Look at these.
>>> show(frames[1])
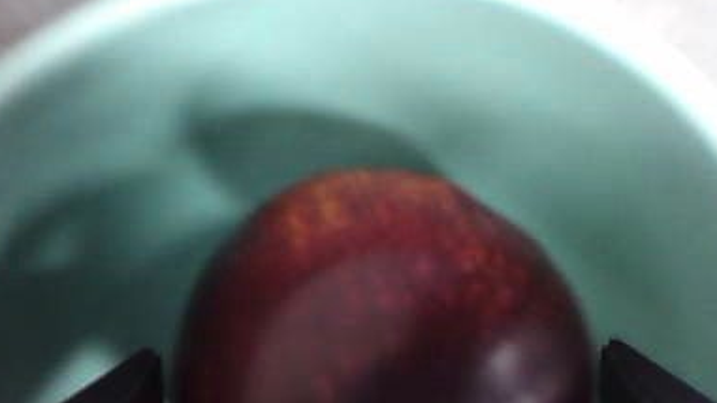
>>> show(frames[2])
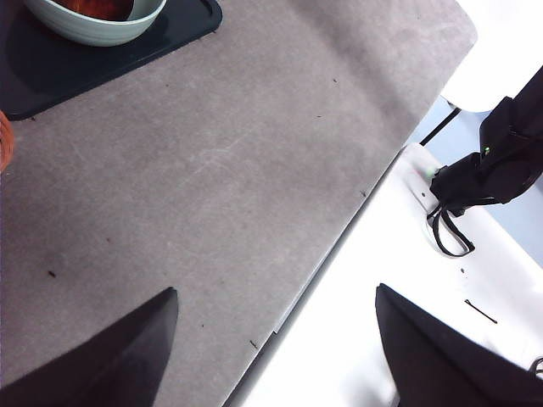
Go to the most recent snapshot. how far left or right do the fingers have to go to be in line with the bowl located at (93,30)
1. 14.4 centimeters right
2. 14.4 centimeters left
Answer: 2
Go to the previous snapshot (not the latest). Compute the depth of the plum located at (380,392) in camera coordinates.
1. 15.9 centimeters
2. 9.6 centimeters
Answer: 2
